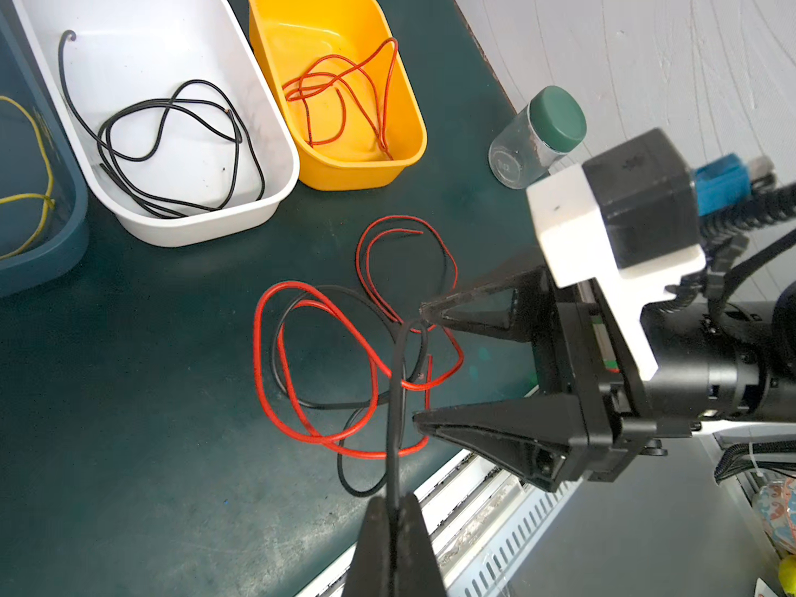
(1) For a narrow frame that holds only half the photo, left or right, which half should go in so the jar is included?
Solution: right
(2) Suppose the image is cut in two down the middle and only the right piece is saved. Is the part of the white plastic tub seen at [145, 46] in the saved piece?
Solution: no
